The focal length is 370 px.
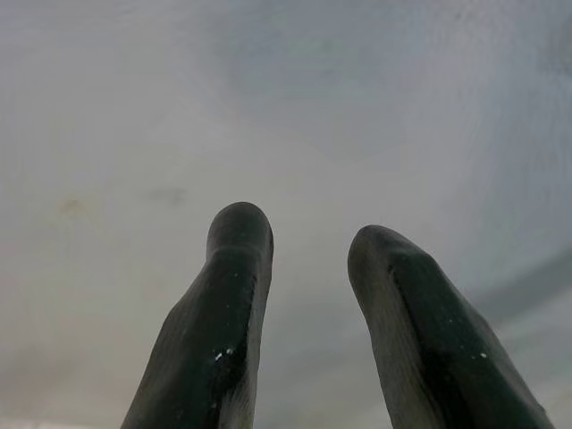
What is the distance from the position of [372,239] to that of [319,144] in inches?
5.02

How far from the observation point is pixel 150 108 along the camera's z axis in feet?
0.649

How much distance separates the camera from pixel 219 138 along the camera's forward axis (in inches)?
8.21

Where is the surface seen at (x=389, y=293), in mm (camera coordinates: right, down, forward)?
(20, 16, 72)

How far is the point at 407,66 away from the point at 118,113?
0.157 meters

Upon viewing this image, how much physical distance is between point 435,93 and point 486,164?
0.059 meters

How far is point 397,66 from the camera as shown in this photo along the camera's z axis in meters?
0.183

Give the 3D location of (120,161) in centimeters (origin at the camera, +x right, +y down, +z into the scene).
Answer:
(-10.2, -3.1, 21.9)

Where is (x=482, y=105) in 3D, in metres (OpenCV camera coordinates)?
(0.105, -0.058, 0.195)

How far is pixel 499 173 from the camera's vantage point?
0.724 ft

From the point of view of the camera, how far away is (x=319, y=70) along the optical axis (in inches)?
7.26

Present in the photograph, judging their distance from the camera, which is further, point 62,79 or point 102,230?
point 102,230

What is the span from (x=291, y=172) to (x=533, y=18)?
0.142 meters

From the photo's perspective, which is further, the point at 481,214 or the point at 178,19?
the point at 481,214

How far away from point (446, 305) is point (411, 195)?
178 mm

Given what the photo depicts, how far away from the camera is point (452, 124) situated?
202mm

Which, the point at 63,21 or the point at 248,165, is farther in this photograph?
the point at 248,165

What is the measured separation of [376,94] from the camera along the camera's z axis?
0.629 feet

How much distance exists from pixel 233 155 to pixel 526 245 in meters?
0.217

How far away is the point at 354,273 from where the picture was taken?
10.2cm

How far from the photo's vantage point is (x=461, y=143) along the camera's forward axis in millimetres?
209
